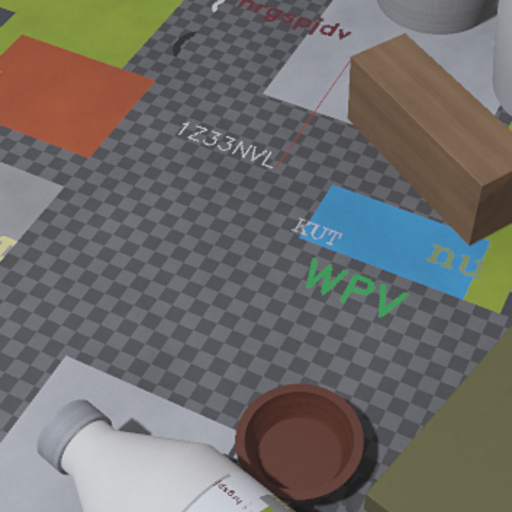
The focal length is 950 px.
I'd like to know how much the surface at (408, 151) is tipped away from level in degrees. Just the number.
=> 90
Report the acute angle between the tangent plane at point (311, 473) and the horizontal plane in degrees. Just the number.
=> 0
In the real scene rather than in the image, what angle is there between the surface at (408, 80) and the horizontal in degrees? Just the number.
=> 0
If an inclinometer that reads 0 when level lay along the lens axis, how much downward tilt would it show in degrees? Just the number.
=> 52
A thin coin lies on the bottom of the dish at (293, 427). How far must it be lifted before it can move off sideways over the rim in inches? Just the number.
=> 0.6
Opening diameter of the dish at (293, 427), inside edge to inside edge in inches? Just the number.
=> 1.9
